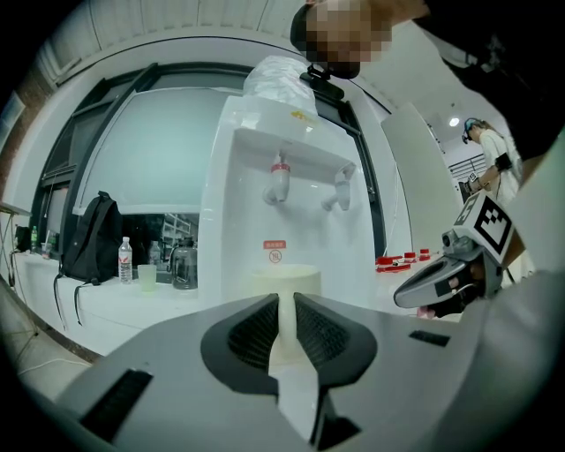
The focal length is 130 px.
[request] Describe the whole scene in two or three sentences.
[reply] A gripper holds a pale cup in front of a white water dispenser with two taps. Behind it are large dark-framed windows and a white ledge with a backpack, a bottle and a few other items. People are partly visible at the upper right and far right, and another gripper with a black-and-white square marker is on the right.
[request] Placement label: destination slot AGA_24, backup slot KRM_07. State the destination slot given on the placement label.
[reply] The destination slot is AGA_24.
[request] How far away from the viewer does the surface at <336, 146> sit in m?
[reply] 0.226 m.
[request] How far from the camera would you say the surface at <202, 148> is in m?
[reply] 0.744 m.
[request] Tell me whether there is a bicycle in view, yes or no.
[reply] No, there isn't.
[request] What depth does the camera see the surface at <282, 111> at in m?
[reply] 0.190 m.
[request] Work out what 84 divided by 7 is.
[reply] It is 12.
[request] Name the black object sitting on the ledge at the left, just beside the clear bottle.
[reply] It is a black backpack.
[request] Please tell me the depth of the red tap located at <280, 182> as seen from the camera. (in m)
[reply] 0.154 m.
